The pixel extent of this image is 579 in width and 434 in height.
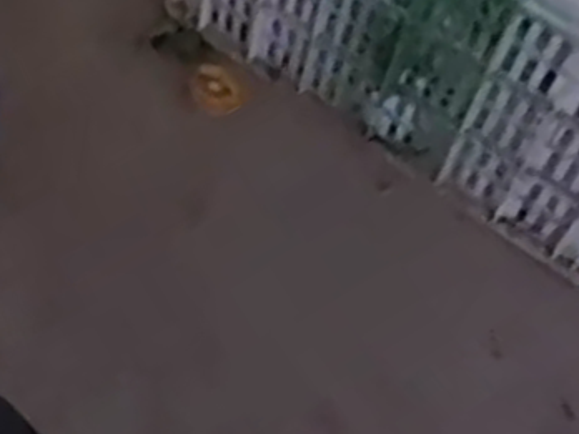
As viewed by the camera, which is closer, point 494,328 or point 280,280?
point 494,328

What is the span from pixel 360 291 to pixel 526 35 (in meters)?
0.343

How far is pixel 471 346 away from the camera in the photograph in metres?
1.183

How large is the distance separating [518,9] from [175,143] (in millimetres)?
446

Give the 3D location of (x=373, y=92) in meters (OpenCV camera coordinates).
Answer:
(0.083, -0.124, 1.219)

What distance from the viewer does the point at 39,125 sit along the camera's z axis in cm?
133.6

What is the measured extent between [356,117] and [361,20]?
128mm

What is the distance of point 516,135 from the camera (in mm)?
1152

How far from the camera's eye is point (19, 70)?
1328mm

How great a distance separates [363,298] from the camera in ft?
4.159

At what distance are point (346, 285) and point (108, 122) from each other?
0.323 metres

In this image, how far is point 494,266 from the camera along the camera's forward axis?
1.180 metres

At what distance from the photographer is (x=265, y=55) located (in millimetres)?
1263

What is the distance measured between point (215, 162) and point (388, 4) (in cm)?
29.1

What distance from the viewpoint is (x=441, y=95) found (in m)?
1.178

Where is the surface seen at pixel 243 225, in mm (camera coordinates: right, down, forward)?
(-51, 9, 1317)

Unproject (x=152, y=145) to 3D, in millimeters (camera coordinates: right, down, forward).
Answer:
(-155, -81, 1334)

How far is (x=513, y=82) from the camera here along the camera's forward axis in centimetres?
110.7

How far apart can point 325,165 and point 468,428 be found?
30.8 centimetres
